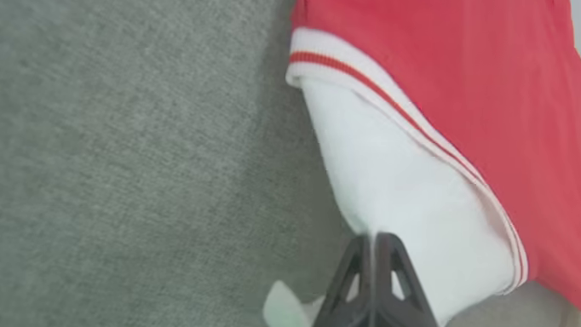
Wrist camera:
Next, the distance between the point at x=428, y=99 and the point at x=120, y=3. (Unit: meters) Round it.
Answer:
Best guess: 0.12 meters.
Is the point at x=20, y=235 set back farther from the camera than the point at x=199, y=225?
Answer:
Nope
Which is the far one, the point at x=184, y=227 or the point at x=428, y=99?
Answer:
It would be the point at x=428, y=99.
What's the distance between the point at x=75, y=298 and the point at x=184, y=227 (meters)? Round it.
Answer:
I get 0.03 meters.
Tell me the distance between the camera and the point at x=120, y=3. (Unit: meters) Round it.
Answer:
I'd say 0.13 meters.
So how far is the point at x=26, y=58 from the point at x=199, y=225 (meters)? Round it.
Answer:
approx 0.06 meters
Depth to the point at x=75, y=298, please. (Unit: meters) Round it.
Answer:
It's about 0.11 meters away.
